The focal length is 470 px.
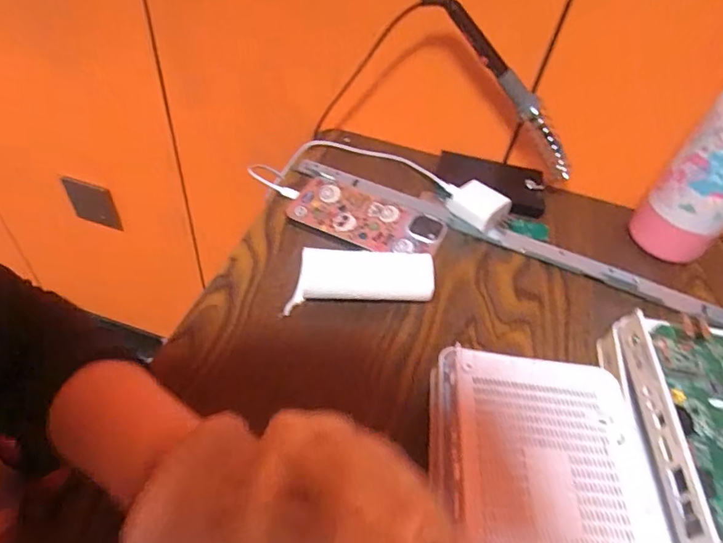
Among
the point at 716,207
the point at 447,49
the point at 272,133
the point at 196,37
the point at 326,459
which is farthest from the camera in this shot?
the point at 272,133

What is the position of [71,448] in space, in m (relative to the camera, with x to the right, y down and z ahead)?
(-0.155, 0.095, 0.254)

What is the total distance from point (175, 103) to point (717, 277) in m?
0.701

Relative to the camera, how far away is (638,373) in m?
0.331

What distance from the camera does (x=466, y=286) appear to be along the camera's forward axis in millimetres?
417

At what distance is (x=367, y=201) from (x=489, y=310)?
0.156 metres

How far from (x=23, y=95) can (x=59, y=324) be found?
0.547 metres

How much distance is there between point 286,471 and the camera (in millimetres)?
176

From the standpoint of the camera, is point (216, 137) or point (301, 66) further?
point (216, 137)

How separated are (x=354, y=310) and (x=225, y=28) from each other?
0.323m

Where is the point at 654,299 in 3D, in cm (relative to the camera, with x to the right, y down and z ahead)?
(25.9, 2.5, 41.9)

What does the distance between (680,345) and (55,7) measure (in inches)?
24.87

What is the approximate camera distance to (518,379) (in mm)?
331

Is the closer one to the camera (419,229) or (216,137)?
(419,229)

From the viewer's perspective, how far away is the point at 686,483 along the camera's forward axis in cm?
28.0

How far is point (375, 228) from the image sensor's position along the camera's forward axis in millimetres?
443

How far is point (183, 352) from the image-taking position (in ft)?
1.126

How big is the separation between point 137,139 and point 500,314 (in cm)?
68.2

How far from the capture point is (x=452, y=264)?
1.412 feet

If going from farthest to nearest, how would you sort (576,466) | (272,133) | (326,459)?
(272,133) > (576,466) > (326,459)

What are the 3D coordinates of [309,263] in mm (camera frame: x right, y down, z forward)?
(-43, -7, 387)

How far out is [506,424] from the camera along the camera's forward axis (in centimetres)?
30.7

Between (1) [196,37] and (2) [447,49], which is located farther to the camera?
(1) [196,37]
